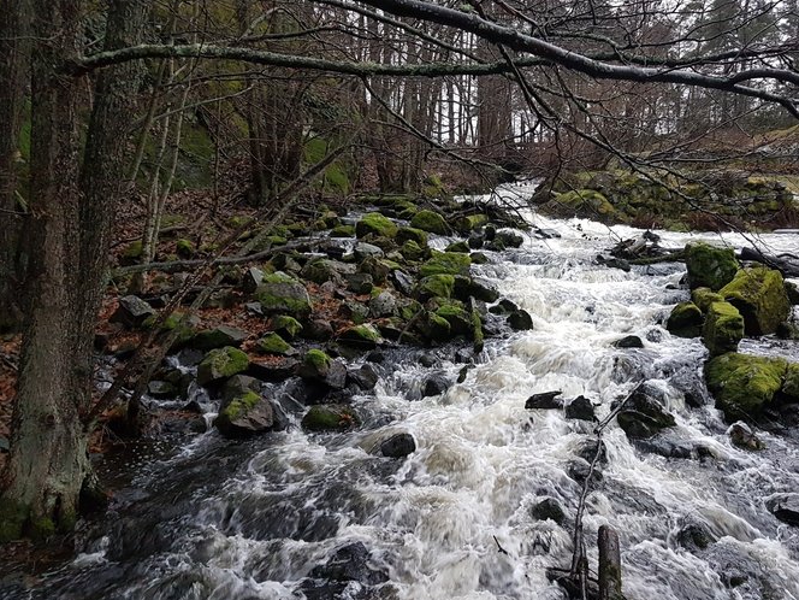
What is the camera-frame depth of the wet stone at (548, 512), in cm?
517.6
